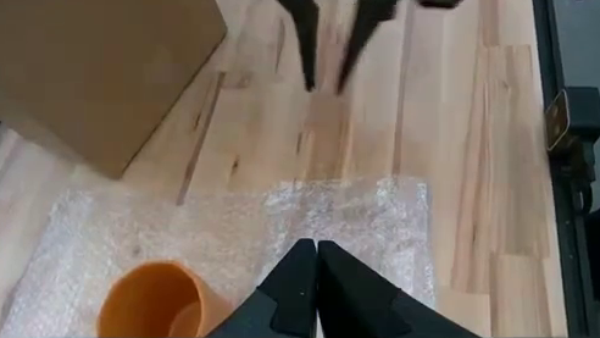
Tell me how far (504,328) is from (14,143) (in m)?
0.651

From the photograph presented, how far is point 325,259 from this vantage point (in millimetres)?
92

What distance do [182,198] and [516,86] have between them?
390 mm

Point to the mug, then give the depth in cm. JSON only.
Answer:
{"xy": [151, 305], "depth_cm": 33.2}

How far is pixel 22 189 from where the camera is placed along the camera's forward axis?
1.658 ft

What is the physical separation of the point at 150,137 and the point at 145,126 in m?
0.022

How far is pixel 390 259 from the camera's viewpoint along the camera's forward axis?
369mm

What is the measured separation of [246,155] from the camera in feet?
1.517

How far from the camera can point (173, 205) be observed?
0.446 m

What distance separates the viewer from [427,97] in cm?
45.5

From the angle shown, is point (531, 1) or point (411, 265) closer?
point (411, 265)

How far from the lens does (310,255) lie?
0.092 metres

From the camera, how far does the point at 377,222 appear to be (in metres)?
0.390

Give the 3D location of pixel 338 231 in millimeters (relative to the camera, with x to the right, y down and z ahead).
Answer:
(38, 62, 393)

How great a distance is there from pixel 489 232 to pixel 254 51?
370 millimetres

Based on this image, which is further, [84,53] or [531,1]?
[531,1]

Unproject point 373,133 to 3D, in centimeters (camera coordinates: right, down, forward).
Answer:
(8.1, -3.9, 44.4)
